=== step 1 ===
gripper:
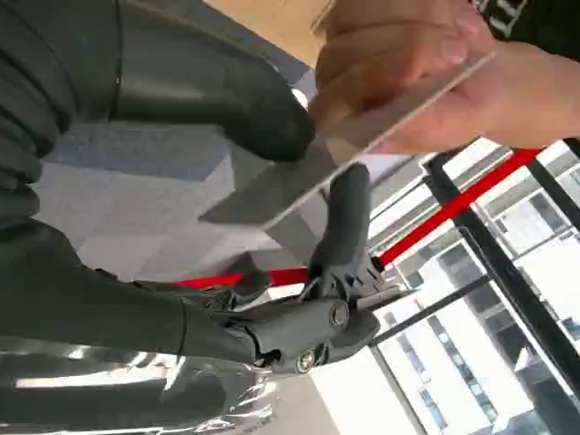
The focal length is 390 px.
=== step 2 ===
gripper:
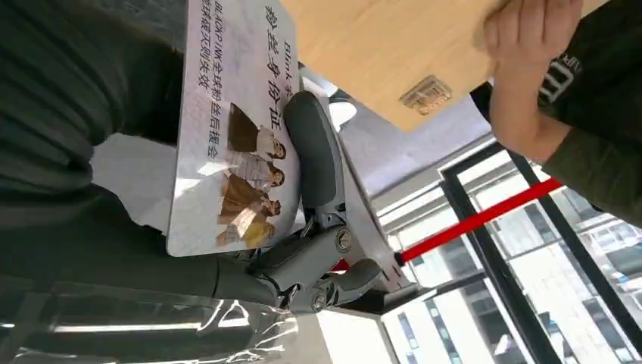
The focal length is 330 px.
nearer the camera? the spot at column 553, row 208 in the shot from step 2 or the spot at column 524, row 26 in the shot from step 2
That would be the spot at column 524, row 26 in the shot from step 2.
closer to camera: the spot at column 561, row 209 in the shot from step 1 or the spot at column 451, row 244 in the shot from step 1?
The closer one is the spot at column 561, row 209 in the shot from step 1.
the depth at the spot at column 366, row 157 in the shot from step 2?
2.55 meters from the camera.
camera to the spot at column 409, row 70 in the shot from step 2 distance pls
0.43 meters, roughly.
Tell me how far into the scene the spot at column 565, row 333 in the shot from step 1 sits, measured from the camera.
Around 2.74 meters.
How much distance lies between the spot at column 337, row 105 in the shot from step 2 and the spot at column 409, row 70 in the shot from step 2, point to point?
Roughly 1.39 meters in a straight line.
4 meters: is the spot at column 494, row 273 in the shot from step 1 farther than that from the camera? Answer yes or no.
no
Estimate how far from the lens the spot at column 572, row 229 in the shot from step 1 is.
2.80 meters or so.
